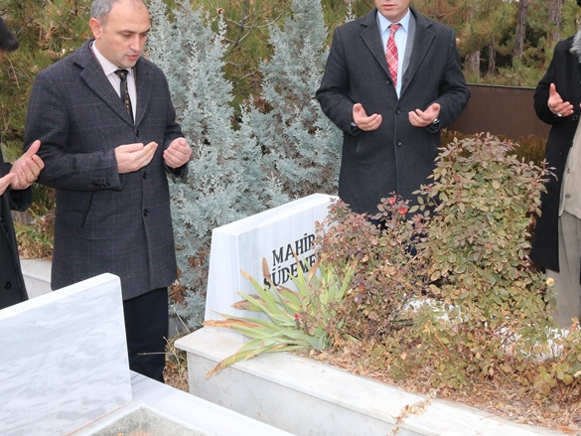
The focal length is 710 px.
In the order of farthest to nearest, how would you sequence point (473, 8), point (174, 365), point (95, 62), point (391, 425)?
point (473, 8) > point (174, 365) > point (95, 62) > point (391, 425)

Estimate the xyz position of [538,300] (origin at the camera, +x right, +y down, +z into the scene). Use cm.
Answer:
(85, 28, 237)

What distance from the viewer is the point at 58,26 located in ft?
13.1

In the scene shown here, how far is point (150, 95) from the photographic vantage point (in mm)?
3022

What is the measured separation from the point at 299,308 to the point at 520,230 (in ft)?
3.13

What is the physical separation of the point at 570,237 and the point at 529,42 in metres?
9.36

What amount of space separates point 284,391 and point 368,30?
186cm

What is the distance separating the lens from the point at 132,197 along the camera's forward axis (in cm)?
298

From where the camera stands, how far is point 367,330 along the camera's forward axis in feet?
9.12

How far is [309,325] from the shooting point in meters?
2.82

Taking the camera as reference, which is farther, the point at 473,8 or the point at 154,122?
the point at 473,8

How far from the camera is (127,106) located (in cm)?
295

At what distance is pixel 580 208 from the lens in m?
3.07

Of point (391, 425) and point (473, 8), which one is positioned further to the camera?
point (473, 8)

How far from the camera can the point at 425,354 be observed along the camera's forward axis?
2.53 metres

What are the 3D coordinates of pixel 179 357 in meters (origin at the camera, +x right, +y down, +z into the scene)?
(-0.56, 0.70, 3.66)

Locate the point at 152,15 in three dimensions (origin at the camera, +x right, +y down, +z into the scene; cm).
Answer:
(-84, -124, 441)

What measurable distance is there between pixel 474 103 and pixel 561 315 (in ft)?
8.81

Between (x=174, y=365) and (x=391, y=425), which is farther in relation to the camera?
(x=174, y=365)

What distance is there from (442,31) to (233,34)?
1.81m

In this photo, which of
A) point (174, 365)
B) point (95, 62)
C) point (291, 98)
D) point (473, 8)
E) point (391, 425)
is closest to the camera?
point (391, 425)

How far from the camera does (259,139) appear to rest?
4.77 meters

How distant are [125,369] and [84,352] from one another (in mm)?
196
